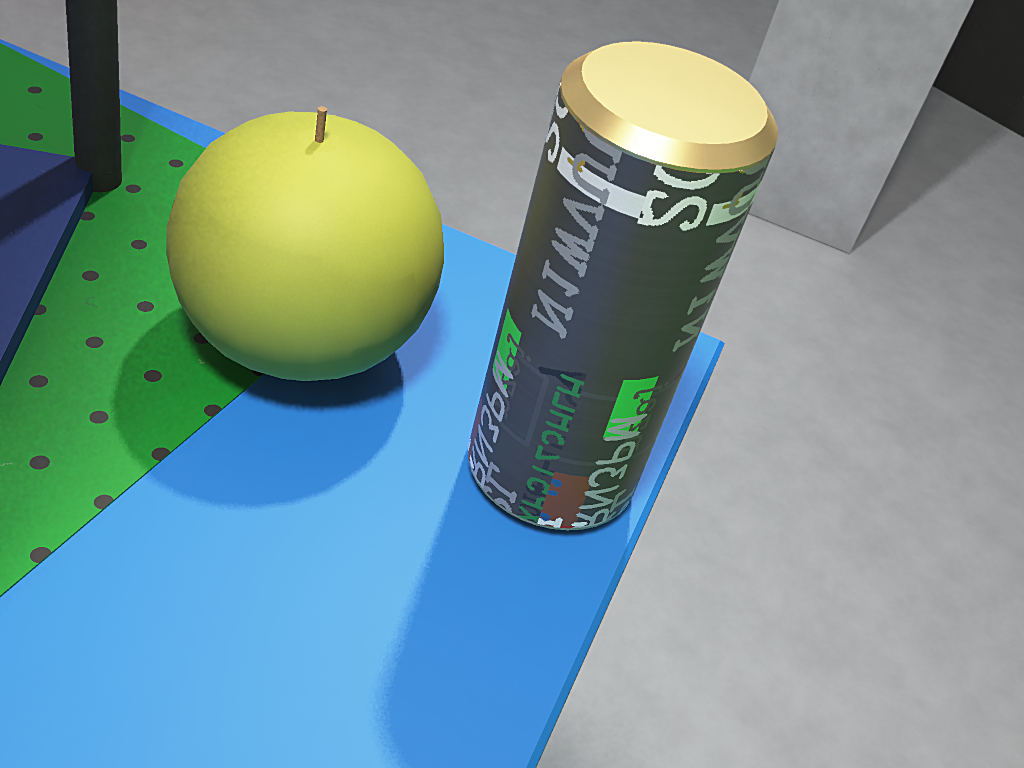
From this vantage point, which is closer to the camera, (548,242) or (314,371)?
(548,242)

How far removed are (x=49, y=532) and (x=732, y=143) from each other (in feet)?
0.660

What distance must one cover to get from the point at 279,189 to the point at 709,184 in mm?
122

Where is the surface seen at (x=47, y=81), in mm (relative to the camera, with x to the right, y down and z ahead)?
(-182, -119, 465)

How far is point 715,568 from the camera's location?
60.72 inches

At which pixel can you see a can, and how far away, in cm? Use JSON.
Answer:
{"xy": [614, 276], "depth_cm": 28.3}

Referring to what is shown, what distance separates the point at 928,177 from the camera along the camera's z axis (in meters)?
2.423

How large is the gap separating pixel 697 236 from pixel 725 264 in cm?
2.2

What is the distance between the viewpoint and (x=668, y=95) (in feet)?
0.903

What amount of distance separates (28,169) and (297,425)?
0.469 feet

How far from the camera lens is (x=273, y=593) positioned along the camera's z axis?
315 mm

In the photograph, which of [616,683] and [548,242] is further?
[616,683]

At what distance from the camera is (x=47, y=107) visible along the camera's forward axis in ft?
1.484

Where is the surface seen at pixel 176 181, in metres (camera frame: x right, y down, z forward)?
(-0.123, -0.074, 0.435)

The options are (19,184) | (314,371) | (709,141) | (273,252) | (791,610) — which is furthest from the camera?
(791,610)

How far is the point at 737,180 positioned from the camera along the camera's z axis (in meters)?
0.269

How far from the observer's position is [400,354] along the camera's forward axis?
0.393 metres

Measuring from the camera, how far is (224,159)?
1.088ft
